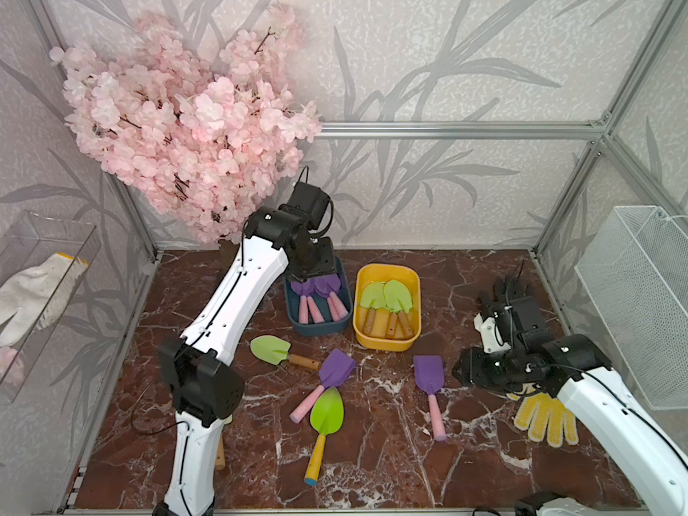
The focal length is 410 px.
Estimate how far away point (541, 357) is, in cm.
54.4
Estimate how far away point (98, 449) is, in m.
0.86
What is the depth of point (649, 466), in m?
0.43
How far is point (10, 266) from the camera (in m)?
0.73
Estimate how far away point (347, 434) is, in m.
0.88
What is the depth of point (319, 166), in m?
1.07
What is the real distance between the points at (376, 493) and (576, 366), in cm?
47.5
